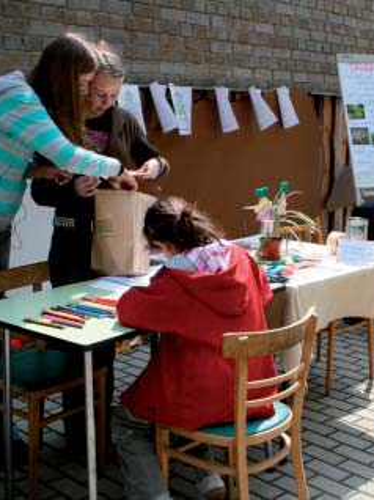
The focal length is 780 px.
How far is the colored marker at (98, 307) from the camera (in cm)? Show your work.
Opposite edges: (83, 304), (115, 311)
True size across the view ≈ 13.4 cm
Apparent size = √((115 − 83)² + (311 − 304)²) = 33 px
Depth = focal length × true size ÷ apparent size = 780 × 13.4 ÷ 33 = 316.7 cm
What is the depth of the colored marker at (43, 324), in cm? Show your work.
Opposite edges: (23, 318), (63, 327)
True size across the view ≈ 15.2 cm
Apparent size = √((63 − 23)² + (327 − 318)²) = 41 px
Depth = focal length × true size ÷ apparent size = 780 × 15.2 ÷ 41 = 289.2 cm
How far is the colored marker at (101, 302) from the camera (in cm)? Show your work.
Opposite edges: (84, 299), (116, 304)
True size across the view ≈ 13.6 cm
Apparent size = √((116 − 84)² + (304 − 299)²) = 32 px
Depth = focal length × true size ÷ apparent size = 780 × 13.6 ÷ 32 = 331.5 cm
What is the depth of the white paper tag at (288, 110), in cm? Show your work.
Opposite edges: (280, 86), (292, 127)
True size across the view ≈ 39.6 cm
Apparent size = √((292 − 280)² + (127 − 86)²) = 43 px
Depth = focal length × true size ÷ apparent size = 780 × 39.6 ÷ 43 = 718.3 cm
